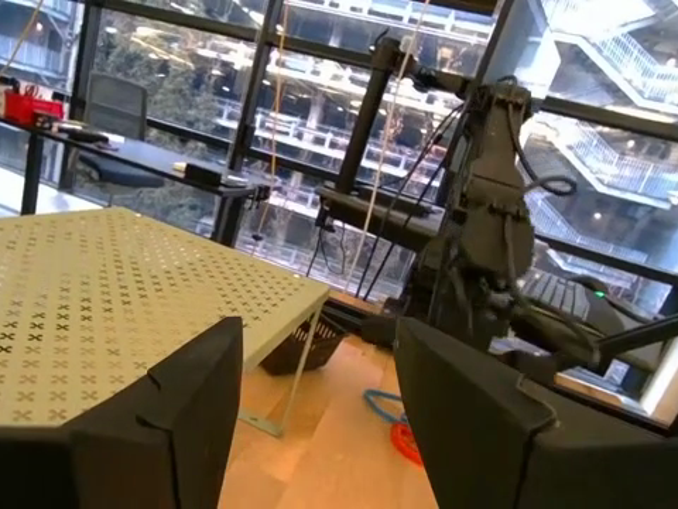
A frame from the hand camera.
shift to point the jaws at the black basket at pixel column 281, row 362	left: 0.2 inches, down: 9.6 inches
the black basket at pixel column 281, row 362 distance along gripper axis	14.6 inches
